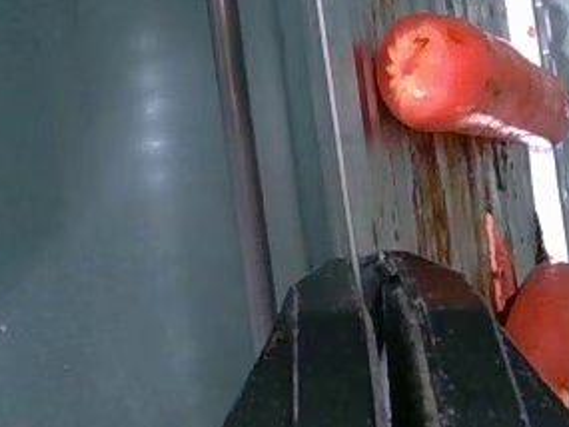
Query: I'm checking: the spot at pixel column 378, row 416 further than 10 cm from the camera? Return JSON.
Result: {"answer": false}
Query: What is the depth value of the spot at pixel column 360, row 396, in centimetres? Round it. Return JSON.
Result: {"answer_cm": 7}
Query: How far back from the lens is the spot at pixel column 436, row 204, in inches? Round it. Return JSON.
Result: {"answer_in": 6}
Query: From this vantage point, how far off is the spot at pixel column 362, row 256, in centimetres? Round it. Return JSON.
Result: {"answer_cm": 9}
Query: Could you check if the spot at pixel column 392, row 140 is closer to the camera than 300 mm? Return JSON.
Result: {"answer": true}
